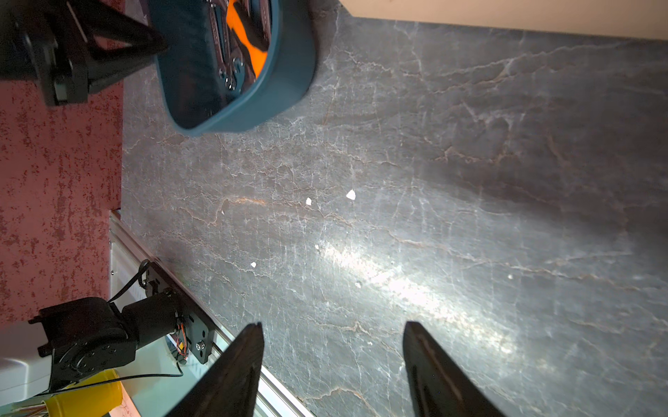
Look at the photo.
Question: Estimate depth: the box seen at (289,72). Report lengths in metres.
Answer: Roughly 0.194 m

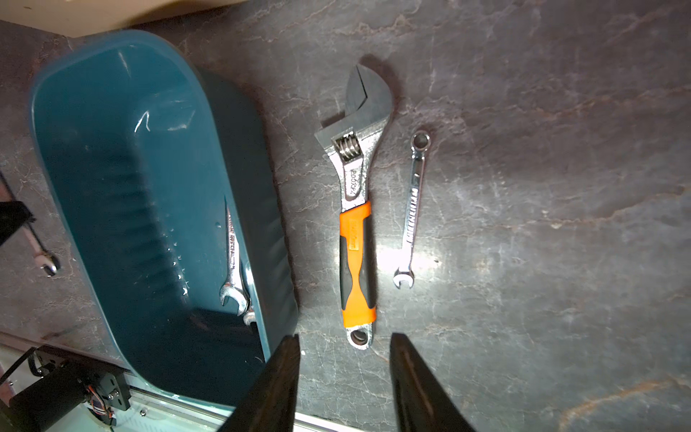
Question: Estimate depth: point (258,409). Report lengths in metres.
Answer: Roughly 0.061 m

